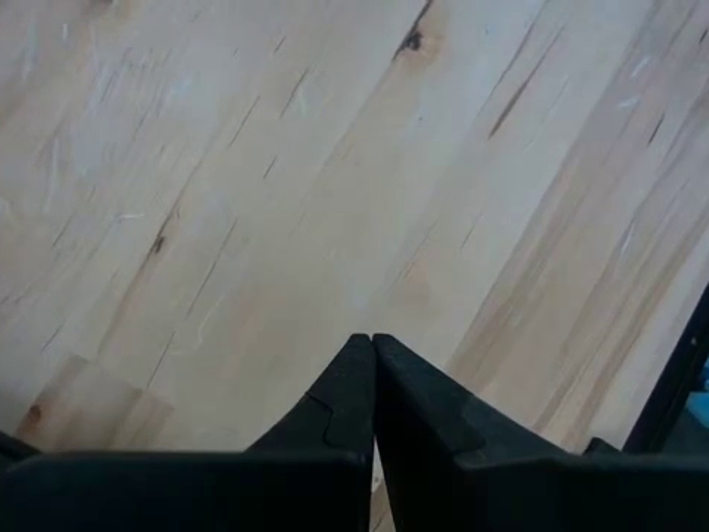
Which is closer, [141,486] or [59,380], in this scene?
[141,486]

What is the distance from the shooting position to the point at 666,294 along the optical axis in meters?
0.24

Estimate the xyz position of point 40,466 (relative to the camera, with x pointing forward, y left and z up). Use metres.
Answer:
(0.033, 0.023, -0.015)

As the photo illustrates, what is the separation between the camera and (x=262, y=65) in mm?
177

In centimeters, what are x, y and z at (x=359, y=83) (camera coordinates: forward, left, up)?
(18.9, -0.2, 7.2)

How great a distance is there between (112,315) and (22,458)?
2.23 inches

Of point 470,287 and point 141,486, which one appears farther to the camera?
point 470,287

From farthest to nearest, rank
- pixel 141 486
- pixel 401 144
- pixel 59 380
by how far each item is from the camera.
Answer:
1. pixel 401 144
2. pixel 59 380
3. pixel 141 486

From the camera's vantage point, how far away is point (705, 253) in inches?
9.59

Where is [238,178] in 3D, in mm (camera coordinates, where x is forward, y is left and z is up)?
(176, 44, 33)

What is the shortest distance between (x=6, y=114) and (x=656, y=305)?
28.2 centimetres

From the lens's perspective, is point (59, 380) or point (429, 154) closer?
point (59, 380)

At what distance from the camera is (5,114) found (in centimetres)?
15.2

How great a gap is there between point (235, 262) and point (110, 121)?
66mm

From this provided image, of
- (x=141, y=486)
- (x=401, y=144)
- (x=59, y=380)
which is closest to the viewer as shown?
(x=141, y=486)

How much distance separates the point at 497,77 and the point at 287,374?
0.15m

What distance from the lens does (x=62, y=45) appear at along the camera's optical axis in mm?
156

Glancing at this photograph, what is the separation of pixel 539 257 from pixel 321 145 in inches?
4.25

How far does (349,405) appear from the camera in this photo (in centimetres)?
6.8

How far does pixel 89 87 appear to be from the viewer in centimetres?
15.9

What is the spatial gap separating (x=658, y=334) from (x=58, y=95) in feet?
0.90

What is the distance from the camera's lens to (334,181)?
0.616 ft

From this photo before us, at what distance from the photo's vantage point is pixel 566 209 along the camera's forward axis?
0.22 metres
